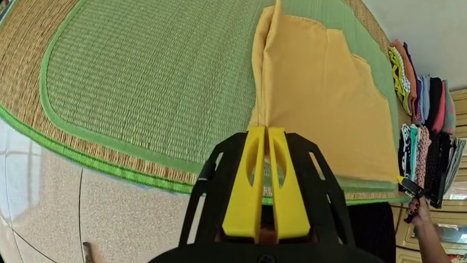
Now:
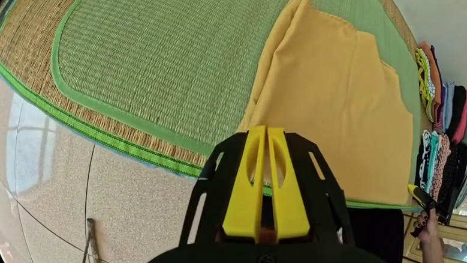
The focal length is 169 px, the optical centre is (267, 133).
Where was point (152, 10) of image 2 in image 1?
[133, 40]
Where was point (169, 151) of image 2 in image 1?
[162, 173]
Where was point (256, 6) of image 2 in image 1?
[230, 28]
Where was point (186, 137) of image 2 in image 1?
[177, 158]
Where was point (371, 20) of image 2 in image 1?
[342, 26]
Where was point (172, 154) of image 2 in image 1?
[166, 175]
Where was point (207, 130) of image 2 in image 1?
[195, 150]
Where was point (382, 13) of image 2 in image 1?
[353, 17]
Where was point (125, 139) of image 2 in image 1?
[121, 165]
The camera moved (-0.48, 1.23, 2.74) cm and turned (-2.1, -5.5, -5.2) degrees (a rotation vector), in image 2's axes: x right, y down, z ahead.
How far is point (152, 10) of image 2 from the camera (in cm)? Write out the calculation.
In image 1: (133, 40)
Lens distortion: too large to triangulate
Depth ≈ 17.8 cm
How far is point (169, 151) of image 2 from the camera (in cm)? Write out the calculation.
In image 1: (162, 173)
Lens distortion: too large to triangulate
Depth ≈ 19.8 cm
